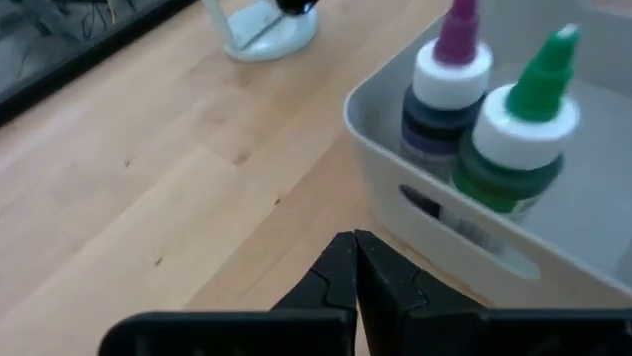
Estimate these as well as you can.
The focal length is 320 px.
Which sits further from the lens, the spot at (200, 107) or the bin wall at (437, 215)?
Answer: It would be the spot at (200, 107).
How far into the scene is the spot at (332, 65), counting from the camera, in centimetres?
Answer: Approximately 30 centimetres.
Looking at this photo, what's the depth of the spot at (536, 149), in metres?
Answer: The spot at (536, 149) sits about 0.10 metres away.
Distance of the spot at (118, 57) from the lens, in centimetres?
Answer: I'd estimate 37 centimetres.
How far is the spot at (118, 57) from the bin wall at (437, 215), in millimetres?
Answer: Roughly 388 millimetres.
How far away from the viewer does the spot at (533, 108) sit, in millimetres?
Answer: Depth: 100 millimetres.
